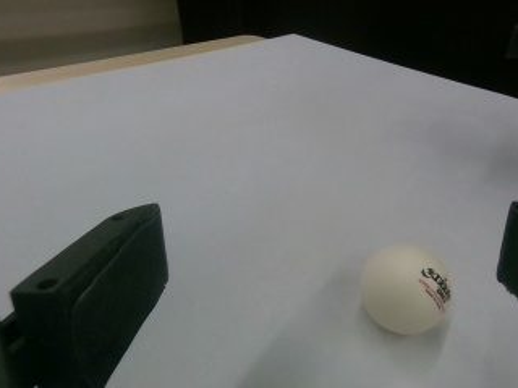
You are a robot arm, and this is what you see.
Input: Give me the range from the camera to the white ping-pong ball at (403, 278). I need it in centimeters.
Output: The depth is 14.6 centimeters.
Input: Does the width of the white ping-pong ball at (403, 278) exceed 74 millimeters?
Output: No.
